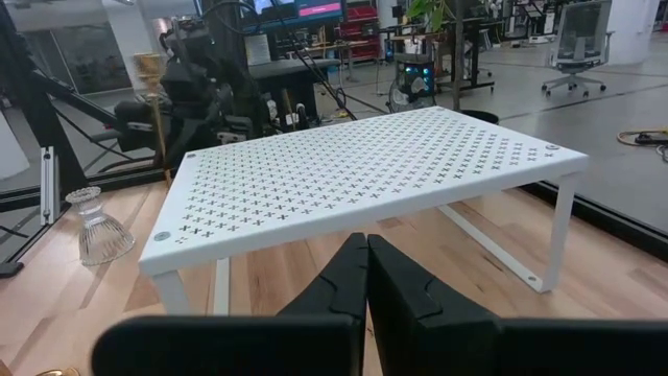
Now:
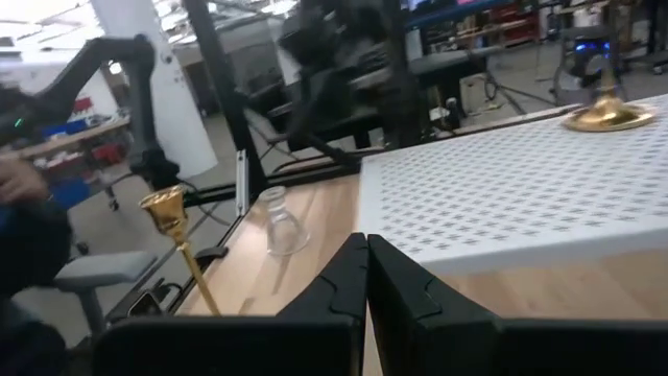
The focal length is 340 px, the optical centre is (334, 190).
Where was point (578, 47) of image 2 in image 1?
[406, 69]
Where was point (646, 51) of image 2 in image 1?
[450, 79]
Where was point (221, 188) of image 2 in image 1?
[17, 194]
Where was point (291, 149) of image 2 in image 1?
[123, 149]
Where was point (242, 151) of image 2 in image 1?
[49, 148]
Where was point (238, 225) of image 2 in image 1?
[42, 235]
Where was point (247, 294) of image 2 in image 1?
[47, 311]
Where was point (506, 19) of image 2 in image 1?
[353, 38]
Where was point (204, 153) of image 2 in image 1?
[7, 152]
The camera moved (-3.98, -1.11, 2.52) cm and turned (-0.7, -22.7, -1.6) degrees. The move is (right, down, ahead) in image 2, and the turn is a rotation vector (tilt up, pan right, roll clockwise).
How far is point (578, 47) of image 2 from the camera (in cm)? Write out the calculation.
In image 1: (406, 69)
Lens distortion: small
Corrected for the turn = (406, 69) rotated by (0.7, 22.7, 1.6) degrees = (574, 45)
Shift in x = 574 - 578 = -4 px, too small to triangulate
Estimated depth: about 320.8 cm
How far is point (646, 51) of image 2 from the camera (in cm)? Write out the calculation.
In image 1: (450, 79)
Lens distortion: small
Corrected for the turn = (450, 79) rotated by (0.7, 22.7, 1.6) degrees = (641, 50)
Shift in x = 641 - 646 = -5 px, too small to triangulate
Estimated depth: about 348.3 cm
